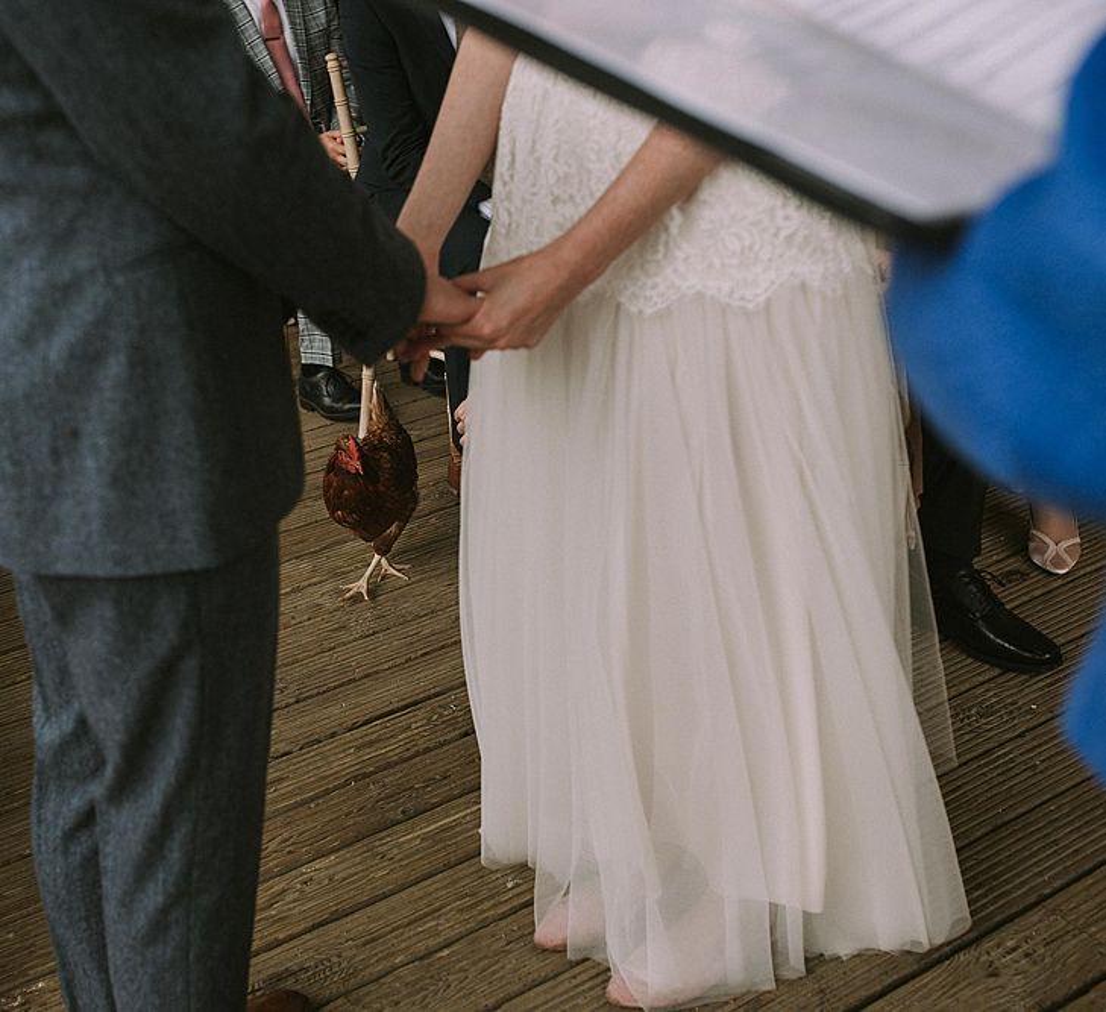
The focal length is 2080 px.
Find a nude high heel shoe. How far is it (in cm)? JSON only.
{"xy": [1050, 545], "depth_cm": 390.6}
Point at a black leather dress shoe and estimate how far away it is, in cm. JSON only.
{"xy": [989, 625], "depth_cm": 362.8}
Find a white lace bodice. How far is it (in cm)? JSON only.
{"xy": [688, 238], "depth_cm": 258.5}
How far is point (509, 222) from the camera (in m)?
2.728
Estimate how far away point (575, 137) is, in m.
2.617
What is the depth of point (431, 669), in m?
3.734
